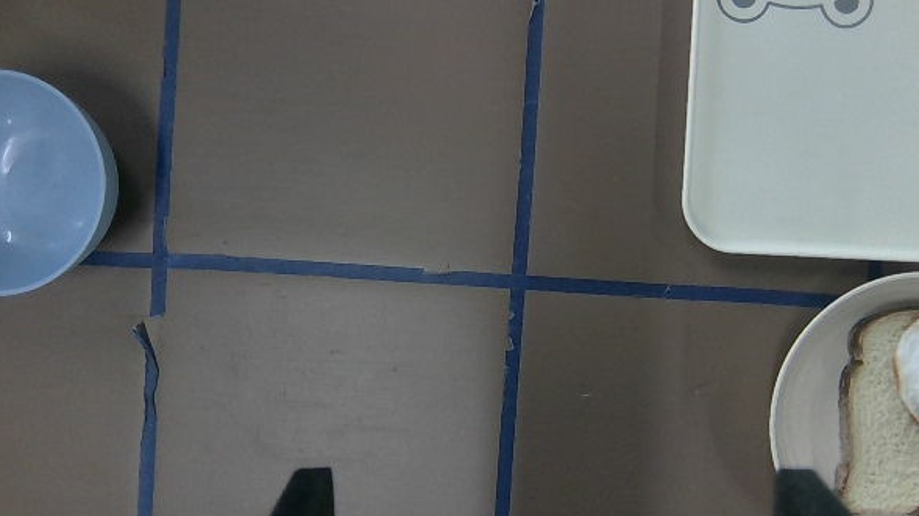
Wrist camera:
<question>After going 70cm forward, am I still short of the bread at (896,465)?</question>
<answer>No</answer>
